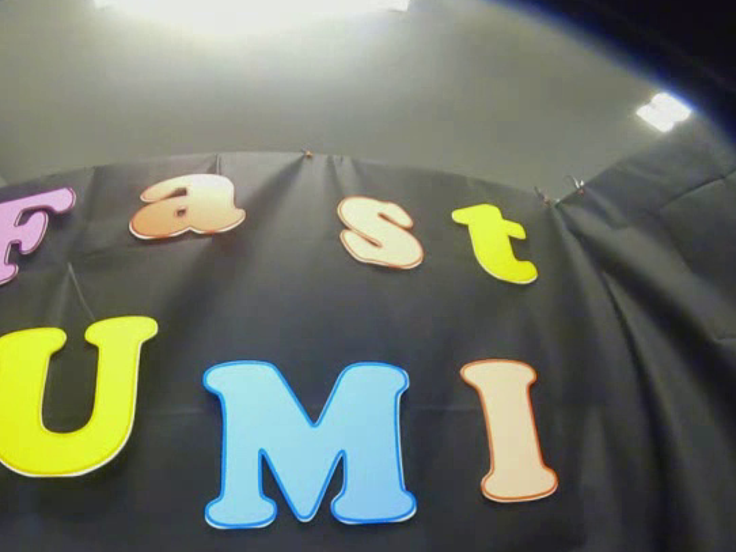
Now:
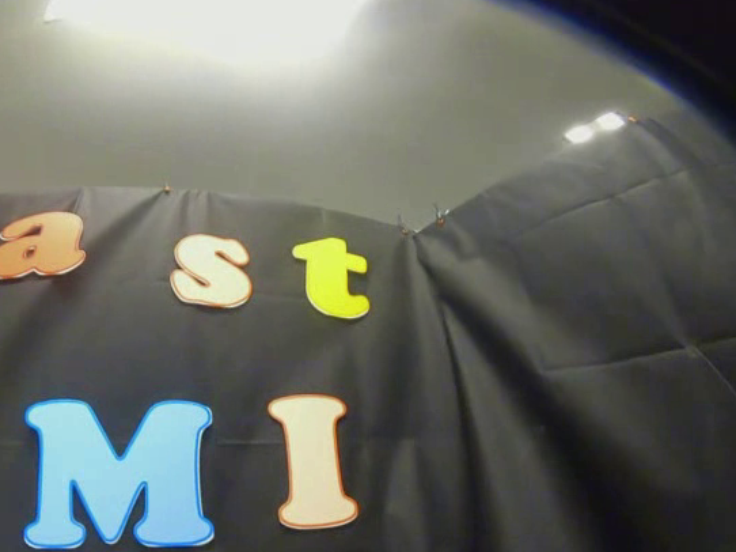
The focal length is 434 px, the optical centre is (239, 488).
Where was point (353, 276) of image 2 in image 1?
[515, 242]
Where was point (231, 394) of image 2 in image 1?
[423, 358]
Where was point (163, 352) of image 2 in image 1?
[347, 312]
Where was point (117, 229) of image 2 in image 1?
[270, 190]
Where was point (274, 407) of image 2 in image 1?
[467, 371]
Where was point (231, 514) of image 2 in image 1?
[432, 486]
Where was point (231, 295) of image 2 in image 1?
[405, 256]
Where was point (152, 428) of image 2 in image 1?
[347, 392]
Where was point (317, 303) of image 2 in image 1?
[488, 267]
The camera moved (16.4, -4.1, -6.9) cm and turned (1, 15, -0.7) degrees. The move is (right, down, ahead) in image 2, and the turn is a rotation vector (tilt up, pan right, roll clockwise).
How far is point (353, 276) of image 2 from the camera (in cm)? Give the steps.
Same point in image 1: (515, 242)
Lens distortion: too large to triangulate
Depth by eye ≈ 96.0 cm
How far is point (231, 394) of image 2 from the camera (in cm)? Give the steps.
Same point in image 1: (423, 358)
Lens distortion: too large to triangulate
Depth by eye ≈ 85.2 cm
